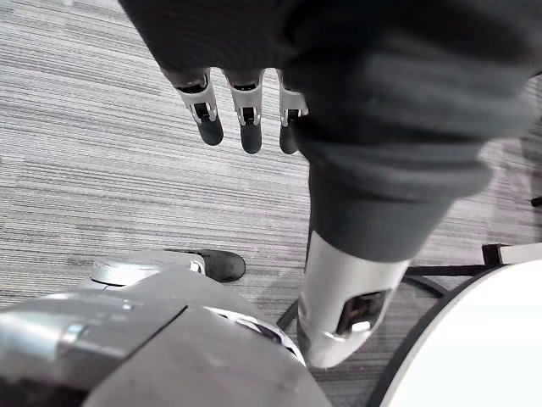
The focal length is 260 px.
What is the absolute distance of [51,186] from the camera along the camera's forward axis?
49.6cm

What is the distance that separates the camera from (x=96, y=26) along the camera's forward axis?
583mm

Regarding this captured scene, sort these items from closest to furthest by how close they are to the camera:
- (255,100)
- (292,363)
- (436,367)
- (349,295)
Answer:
(349,295), (292,363), (255,100), (436,367)

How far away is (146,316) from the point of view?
3.89 inches

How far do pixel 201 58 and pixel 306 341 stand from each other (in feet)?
0.343

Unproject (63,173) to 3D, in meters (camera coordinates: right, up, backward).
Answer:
(-0.424, 0.074, -0.506)

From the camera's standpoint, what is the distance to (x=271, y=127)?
655 mm

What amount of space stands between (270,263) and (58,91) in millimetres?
574

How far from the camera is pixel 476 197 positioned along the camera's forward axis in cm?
79.4

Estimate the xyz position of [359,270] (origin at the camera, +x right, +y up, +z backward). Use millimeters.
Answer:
(22, -16, -69)

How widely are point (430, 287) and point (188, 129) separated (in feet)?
2.344

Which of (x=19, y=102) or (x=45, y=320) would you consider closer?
(x=45, y=320)

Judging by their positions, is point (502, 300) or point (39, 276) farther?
point (39, 276)

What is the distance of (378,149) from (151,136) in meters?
0.612

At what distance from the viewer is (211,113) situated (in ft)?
0.538

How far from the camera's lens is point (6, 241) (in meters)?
0.462

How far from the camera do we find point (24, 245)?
1.532 ft

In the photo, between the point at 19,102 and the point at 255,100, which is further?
the point at 19,102

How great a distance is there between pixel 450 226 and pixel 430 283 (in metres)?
0.189

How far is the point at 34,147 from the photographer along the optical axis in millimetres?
501

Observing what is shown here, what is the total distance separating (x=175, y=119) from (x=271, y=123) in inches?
8.98

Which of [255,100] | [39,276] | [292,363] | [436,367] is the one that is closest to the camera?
[292,363]

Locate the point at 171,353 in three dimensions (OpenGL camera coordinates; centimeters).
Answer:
(-3.3, -4.4, -8.0)
